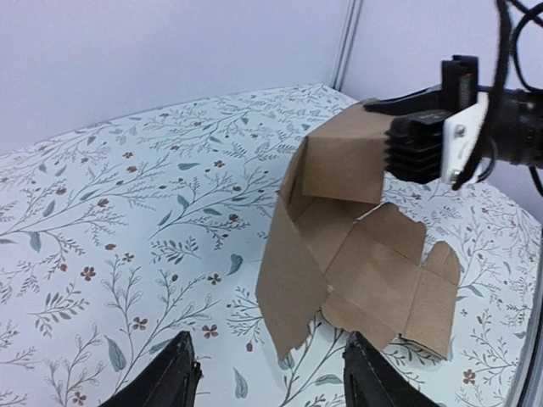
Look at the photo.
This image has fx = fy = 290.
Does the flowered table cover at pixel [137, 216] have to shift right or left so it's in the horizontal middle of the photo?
Right

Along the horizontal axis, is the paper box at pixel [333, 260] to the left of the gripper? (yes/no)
No

